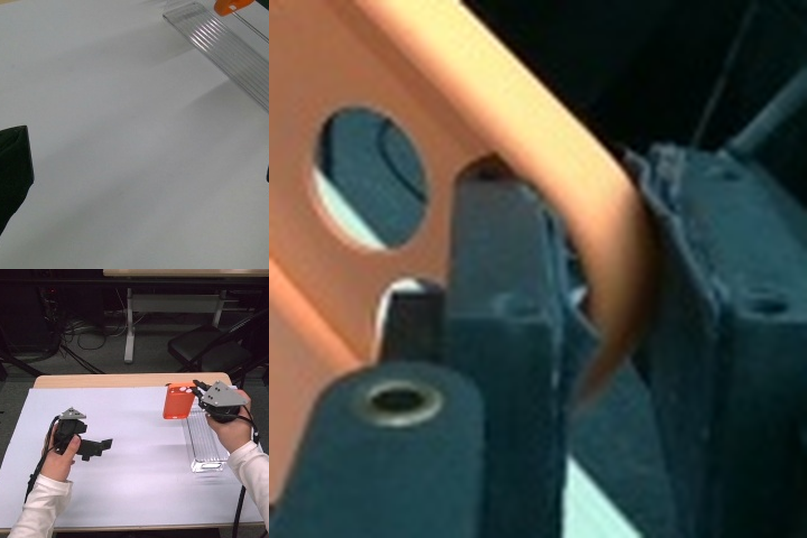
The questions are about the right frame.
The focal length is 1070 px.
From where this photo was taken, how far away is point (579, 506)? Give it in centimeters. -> 47.5 centimeters
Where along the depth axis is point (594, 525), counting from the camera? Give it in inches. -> 18.6 inches
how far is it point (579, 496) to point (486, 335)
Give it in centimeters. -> 42.1 centimeters
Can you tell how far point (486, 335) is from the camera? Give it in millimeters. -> 73 millimeters
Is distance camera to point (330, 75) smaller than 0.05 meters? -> no
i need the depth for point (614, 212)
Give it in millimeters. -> 92 millimeters
